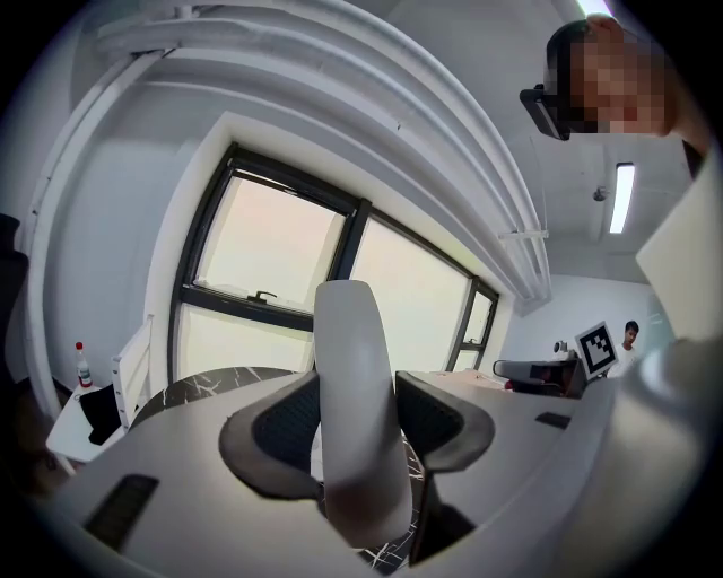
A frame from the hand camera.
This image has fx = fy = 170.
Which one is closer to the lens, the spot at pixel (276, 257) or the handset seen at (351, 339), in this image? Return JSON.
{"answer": "handset seen at (351, 339)"}
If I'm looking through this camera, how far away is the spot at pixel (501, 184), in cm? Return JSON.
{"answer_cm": 75.9}
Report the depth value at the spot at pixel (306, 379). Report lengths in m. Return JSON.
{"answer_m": 0.087}
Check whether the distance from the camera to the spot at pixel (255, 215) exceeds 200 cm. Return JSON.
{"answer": false}
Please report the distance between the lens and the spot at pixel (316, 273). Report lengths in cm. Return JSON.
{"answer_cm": 109.8}
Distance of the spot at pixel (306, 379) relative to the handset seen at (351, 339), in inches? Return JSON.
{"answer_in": 1.4}
